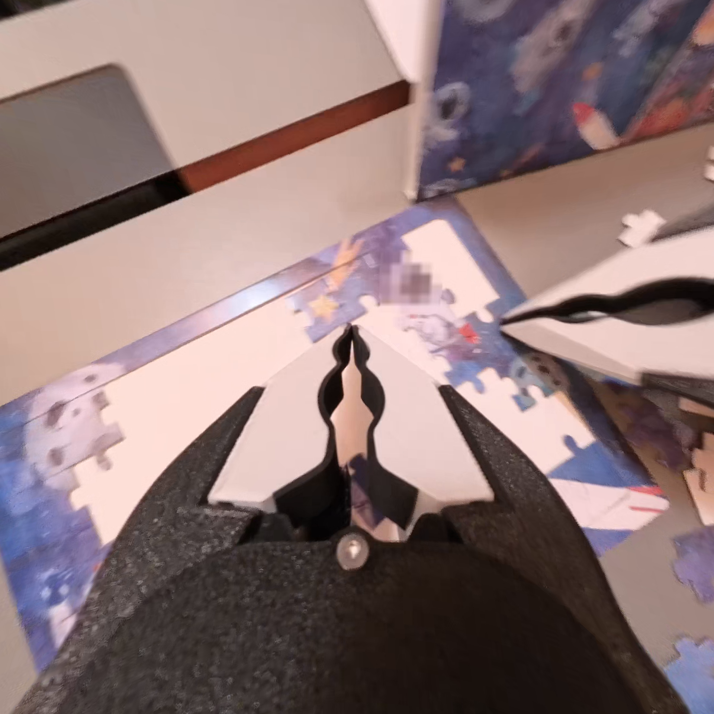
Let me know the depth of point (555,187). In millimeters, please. 196 mm
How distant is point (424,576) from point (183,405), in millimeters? 152 mm
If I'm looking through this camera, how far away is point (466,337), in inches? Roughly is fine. 7 in
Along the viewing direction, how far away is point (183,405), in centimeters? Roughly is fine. 16 cm
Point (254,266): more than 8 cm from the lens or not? yes
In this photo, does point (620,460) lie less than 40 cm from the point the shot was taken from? yes
